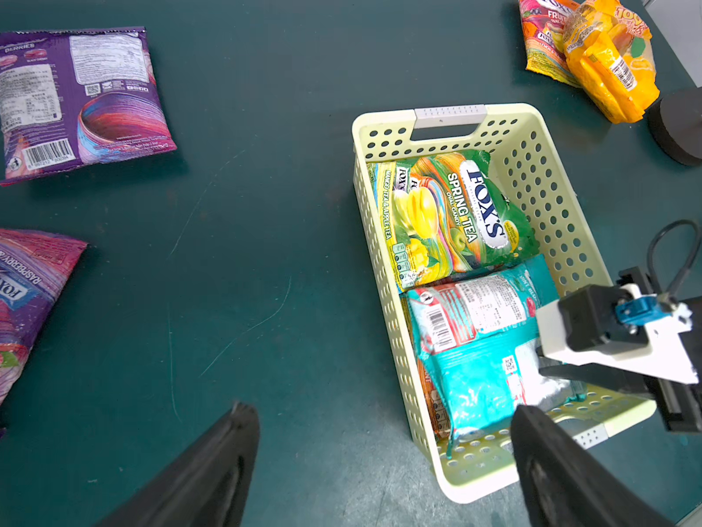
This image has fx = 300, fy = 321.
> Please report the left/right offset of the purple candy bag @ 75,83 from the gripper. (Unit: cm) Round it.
Left: 30cm
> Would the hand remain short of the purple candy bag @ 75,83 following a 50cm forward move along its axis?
No
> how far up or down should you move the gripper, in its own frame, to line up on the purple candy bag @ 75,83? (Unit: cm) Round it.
Up: 10cm
